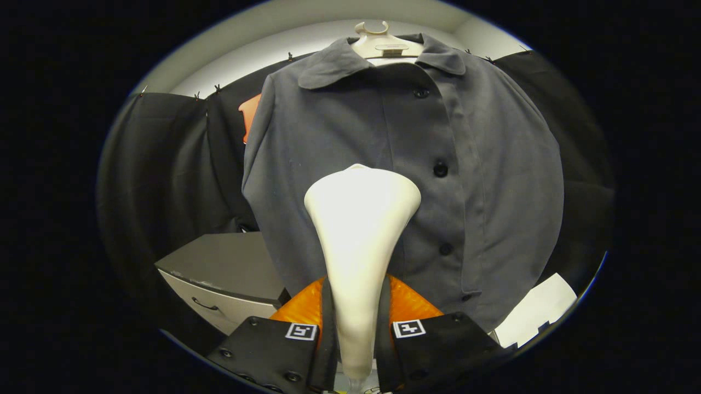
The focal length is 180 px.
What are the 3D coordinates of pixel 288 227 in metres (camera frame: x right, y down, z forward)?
(-0.084, 0.033, 0.212)

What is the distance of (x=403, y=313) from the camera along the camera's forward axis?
80 millimetres

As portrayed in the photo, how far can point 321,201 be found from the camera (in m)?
0.15

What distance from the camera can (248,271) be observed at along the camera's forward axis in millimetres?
302

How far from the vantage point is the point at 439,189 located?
171 mm

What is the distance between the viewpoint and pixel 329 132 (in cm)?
18.7

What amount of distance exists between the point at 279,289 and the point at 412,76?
387 millimetres

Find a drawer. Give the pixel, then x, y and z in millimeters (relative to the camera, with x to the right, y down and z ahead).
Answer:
(218, 279), at (-289, 183, 264)

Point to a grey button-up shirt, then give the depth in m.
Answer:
[482,180], 0.167 m

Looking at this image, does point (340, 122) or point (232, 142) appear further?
point (232, 142)

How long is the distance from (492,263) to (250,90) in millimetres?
1404

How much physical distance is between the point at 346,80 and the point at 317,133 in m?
0.08

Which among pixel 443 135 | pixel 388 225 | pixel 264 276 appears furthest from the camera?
pixel 264 276

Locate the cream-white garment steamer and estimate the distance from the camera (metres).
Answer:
[359,230], 0.127 metres

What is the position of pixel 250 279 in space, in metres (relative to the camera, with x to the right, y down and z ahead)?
(-0.201, 0.166, 0.271)

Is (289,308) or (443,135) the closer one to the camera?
(289,308)

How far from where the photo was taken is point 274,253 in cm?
20.7

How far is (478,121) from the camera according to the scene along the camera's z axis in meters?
0.16

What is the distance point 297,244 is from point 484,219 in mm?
234

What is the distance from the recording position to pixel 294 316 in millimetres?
77

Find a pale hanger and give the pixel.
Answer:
(380,44)
